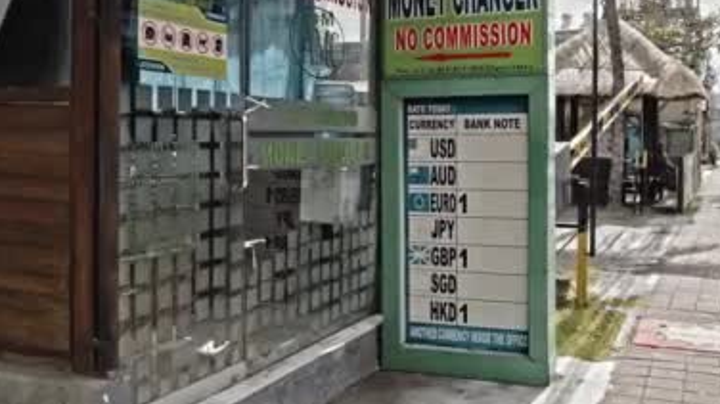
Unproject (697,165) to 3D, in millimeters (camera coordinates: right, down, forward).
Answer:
(8803, -945, 21831)

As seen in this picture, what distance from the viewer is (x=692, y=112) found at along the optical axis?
22094 millimetres

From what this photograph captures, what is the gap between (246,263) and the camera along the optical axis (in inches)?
180

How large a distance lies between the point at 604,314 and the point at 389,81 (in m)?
3.25

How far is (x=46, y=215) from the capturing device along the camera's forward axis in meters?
3.46

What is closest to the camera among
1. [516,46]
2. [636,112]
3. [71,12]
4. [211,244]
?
[71,12]

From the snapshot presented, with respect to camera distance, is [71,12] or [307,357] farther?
[307,357]

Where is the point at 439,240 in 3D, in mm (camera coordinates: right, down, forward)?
(522, 250, 5573)

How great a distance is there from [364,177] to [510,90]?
114cm

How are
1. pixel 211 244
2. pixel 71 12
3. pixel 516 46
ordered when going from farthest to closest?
pixel 516 46, pixel 211 244, pixel 71 12

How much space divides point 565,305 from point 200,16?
490 cm

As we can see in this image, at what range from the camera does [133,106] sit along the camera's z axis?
12.2 ft

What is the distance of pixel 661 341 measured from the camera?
21.6ft

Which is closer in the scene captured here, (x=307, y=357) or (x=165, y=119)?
(x=165, y=119)

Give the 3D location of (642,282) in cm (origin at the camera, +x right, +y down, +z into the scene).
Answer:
(305, 87, 913)

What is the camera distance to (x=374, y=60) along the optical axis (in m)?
5.68

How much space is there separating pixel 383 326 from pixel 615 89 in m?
9.97

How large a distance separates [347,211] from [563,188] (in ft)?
13.7

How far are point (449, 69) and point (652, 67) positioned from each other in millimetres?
12081

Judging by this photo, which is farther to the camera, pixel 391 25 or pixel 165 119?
pixel 391 25

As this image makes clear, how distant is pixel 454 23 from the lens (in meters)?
5.33

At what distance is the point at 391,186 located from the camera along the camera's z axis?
5.65 m

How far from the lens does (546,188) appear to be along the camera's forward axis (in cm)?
526
